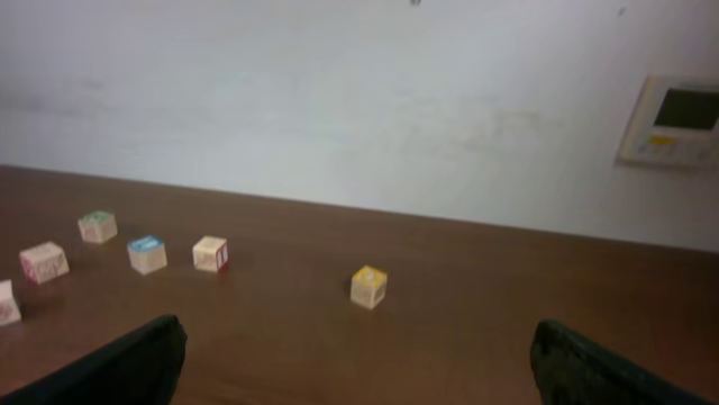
Compute the depth of the surface at 500,332 in camera coordinates. Reply in plain English. Close to 39.3 cm.
Camera-to-surface at 551,89 range? Reply in plain English. Roughly 54.0 cm.
Find the distance between the surface at 517,142 and the camera. Reply in plain English. Roughly 57.7 cm from the viewpoint.
How far back from the lens is the surface at 90,385? Reply in plain English. The surface at 90,385 sits about 6.3 cm away.
In this picture, how far from the camera is the surface at 489,105? Reply in plain English. It's about 56.0 cm away.
Tell me the distance from the viewpoint to the surface at 164,331. Reply in plain English. Roughly 8.6 cm.
